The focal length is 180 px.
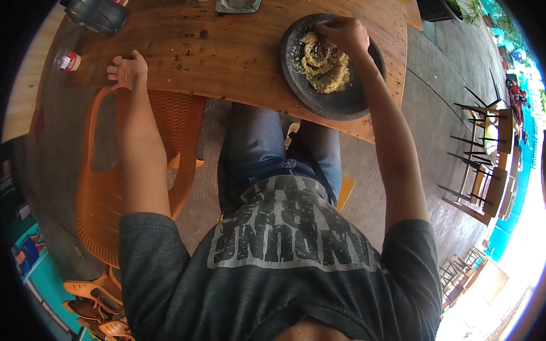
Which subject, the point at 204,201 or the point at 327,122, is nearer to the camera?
the point at 327,122

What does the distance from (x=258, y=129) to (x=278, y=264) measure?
1.179 feet

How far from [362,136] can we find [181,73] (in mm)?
461

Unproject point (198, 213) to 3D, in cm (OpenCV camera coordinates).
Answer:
(-43.9, 25.4, 98.8)

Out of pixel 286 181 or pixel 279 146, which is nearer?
pixel 286 181

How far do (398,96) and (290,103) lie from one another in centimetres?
32.1

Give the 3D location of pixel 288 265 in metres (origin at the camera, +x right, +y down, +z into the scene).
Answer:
(0.017, 0.102, 0.176)

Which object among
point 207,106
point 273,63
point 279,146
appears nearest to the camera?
point 273,63

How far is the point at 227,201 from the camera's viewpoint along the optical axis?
1.365ft

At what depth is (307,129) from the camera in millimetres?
545

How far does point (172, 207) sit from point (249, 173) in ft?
0.896

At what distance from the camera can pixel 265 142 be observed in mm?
462

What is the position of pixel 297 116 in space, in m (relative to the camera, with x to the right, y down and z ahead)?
(0.054, -0.121, 0.390)

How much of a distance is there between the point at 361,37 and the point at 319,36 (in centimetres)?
9.4

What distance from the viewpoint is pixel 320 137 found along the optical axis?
1.681 feet

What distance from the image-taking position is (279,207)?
24.6cm

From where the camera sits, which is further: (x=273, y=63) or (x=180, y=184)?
(x=180, y=184)

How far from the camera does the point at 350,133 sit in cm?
41.1

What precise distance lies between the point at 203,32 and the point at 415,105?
4.578 feet

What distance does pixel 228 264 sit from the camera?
0.546 feet

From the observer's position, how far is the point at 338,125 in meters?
0.399

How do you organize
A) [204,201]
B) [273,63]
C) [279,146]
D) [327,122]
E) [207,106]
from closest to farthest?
1. [273,63]
2. [327,122]
3. [279,146]
4. [207,106]
5. [204,201]

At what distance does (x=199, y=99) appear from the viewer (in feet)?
1.537
